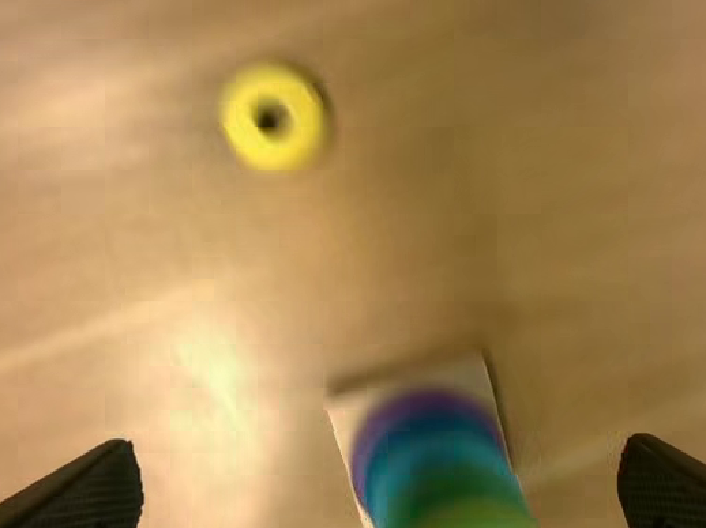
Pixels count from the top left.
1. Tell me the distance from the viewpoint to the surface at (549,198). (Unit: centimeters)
Around 27.9 centimeters.
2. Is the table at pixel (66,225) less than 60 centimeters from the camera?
Yes.
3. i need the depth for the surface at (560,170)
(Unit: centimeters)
Around 27.7 centimeters.
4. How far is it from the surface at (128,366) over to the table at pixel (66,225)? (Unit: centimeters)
Around 7.8 centimeters.
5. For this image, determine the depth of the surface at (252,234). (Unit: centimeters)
Around 27.4 centimeters.
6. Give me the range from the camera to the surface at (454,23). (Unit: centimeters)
Around 26.5 centimeters.
